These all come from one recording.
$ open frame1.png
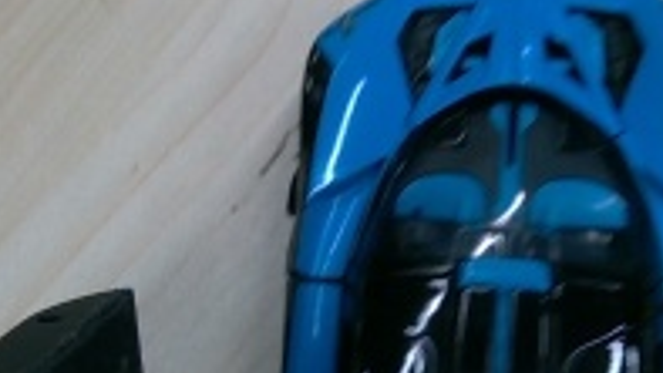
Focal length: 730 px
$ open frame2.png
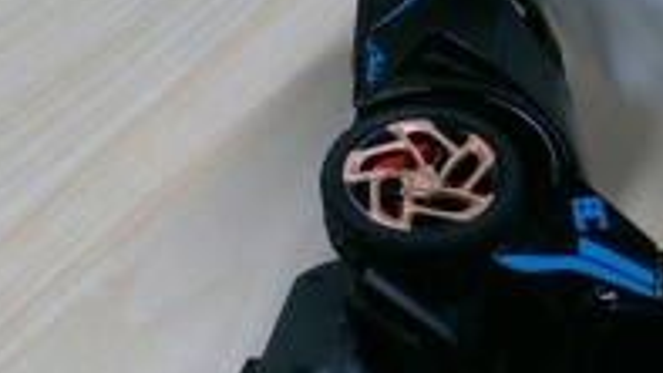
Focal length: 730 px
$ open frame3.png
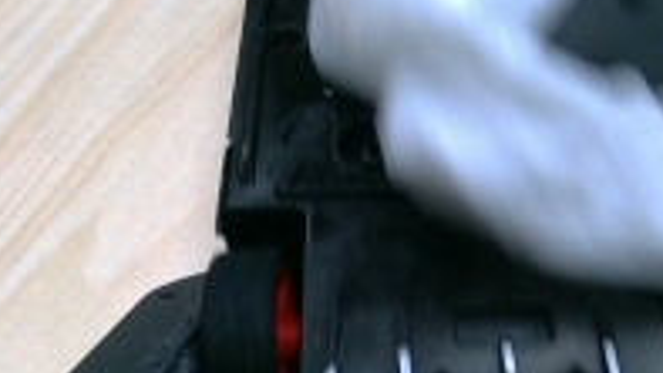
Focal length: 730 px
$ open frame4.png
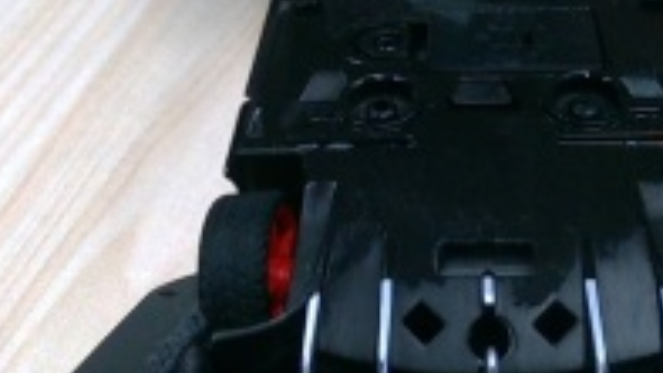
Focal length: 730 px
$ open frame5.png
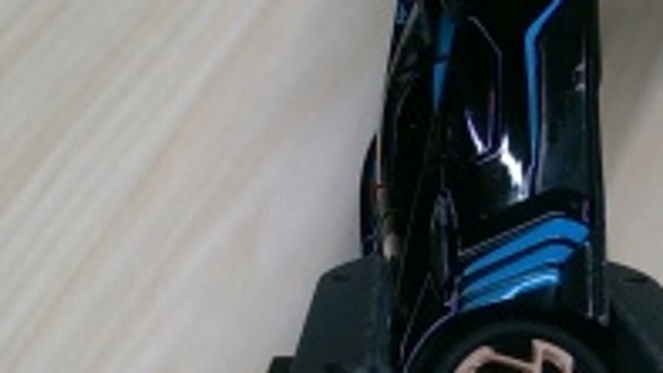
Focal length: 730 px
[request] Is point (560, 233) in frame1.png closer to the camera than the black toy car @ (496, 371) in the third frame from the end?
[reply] No
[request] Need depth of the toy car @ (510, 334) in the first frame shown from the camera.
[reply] 92 mm
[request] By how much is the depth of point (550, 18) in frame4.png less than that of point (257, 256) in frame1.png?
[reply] 43 mm
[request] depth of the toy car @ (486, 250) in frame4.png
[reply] 74 mm
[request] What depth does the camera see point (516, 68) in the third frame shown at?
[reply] 65 mm
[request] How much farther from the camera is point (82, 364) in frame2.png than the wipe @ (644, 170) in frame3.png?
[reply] 79 mm
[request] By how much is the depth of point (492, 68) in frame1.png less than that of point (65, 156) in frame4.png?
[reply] 63 mm
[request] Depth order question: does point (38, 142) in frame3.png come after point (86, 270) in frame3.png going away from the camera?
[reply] Yes
